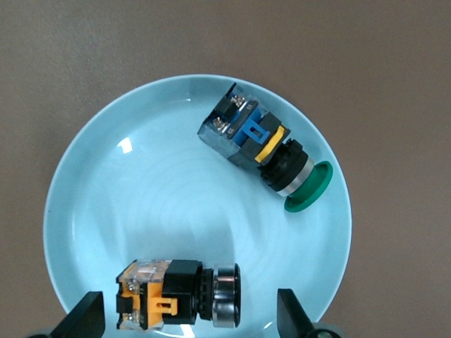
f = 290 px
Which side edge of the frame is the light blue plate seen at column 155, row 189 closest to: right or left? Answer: left
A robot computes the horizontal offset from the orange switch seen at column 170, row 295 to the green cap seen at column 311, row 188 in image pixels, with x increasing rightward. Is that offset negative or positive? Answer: positive
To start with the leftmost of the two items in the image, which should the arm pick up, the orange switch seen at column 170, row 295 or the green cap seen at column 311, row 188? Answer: the orange switch
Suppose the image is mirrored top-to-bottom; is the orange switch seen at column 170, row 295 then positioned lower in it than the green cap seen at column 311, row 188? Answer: no
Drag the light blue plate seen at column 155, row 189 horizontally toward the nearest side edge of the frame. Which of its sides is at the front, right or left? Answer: left
